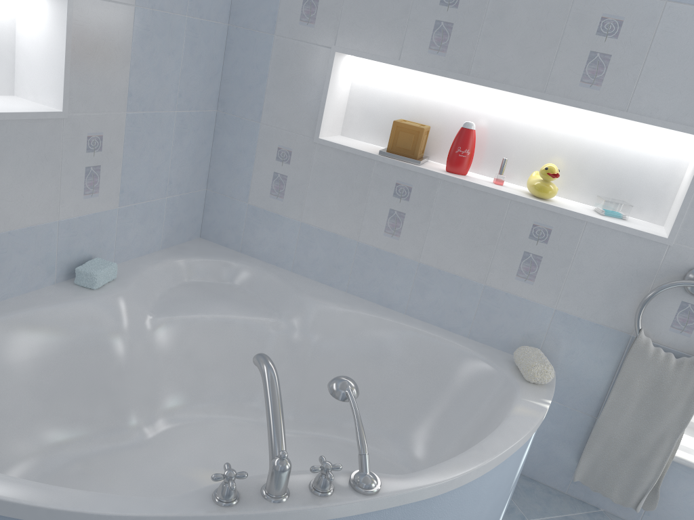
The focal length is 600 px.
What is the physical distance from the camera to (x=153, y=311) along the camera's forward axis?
209cm

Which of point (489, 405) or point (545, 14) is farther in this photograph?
point (489, 405)

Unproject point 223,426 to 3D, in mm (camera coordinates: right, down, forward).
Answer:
(-438, 591, 2126)

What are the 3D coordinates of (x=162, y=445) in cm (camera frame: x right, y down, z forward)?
(-60, 61, 197)

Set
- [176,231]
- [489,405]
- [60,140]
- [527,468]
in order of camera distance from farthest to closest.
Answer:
[176,231]
[527,468]
[489,405]
[60,140]

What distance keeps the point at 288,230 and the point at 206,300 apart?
1.43ft

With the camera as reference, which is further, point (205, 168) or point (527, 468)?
point (205, 168)

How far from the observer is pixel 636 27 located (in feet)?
5.85

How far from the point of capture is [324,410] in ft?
7.26

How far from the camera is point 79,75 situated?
178 centimetres

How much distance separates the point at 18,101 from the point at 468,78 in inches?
55.0

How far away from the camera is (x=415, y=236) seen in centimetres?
222

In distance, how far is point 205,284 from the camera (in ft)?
7.85

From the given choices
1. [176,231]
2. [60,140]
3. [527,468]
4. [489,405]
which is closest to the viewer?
[60,140]

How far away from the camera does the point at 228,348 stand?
7.19 ft

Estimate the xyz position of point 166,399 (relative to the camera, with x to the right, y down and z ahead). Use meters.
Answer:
(-0.63, 0.49, 2.08)

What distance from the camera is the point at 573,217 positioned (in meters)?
1.98

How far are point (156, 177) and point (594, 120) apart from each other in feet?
5.16

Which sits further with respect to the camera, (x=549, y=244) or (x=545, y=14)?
(x=549, y=244)

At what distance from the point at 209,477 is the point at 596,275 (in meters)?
1.41

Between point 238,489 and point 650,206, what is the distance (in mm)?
1629

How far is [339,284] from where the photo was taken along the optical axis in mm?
2394

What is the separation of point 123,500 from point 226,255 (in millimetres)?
1402
